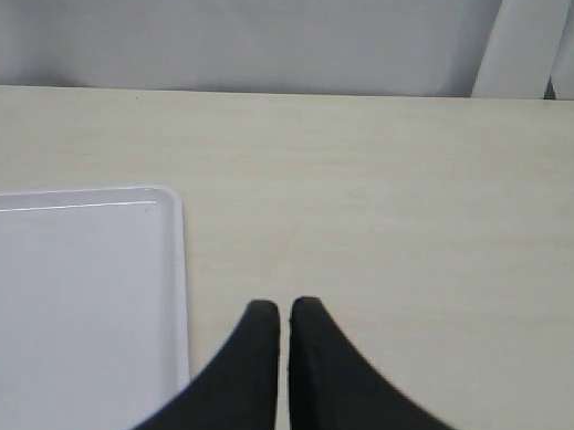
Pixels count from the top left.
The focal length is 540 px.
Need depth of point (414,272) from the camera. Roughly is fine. 43 cm
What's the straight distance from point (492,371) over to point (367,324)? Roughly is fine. 8 cm
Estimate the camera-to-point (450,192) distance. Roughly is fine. 52 cm
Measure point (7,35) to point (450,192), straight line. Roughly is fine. 55 cm
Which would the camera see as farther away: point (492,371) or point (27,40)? point (27,40)
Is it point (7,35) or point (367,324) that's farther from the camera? point (7,35)
